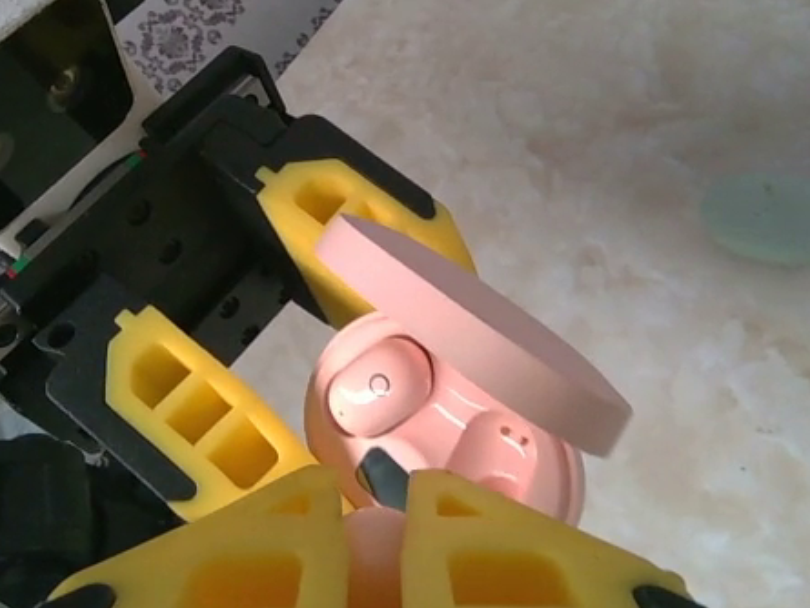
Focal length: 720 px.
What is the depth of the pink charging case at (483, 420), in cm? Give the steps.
Physical span ≈ 5.3 cm
Endpoints: (329, 345), (583, 470)
Apparent span = sqrt((583 - 329)^2 + (470 - 345)^2) = 283 px
Distance = focal length * physical span / apparent span = 720 * 5.3 / 283 = 13.5 cm
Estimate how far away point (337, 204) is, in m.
0.164
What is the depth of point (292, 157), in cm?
16.6
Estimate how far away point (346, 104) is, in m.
0.598
